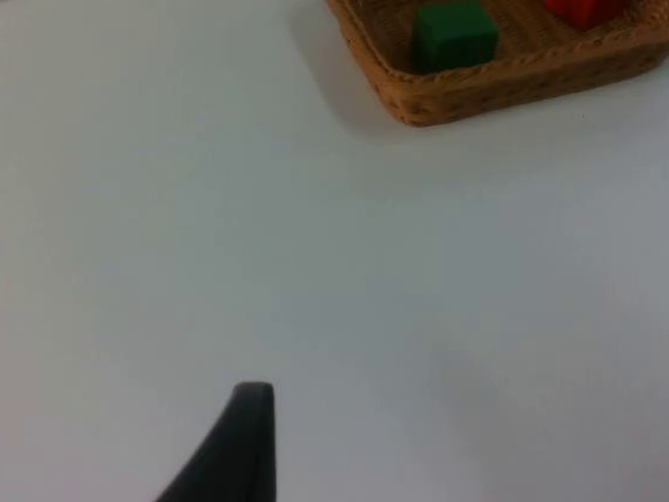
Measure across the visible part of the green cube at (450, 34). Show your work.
True size ≈ 6.4 cm
Edges: (413, 40), (496, 29)
Size in pixels = sqrt((496 - 413)^2 + (40 - 29)^2) = 84 px
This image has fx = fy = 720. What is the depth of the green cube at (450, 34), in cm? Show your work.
Distance from the camera = focal length * true size / size in pixels = 720 * 6.4 / 84 = 54.9 cm
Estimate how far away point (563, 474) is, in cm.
39.7
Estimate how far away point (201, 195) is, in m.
0.532
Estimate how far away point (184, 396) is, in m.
0.430
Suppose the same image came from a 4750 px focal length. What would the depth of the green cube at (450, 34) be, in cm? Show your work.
Distance from the camera = focal length * true size / size in pixels = 4750 * 6.4 / 84 = 361.9 cm
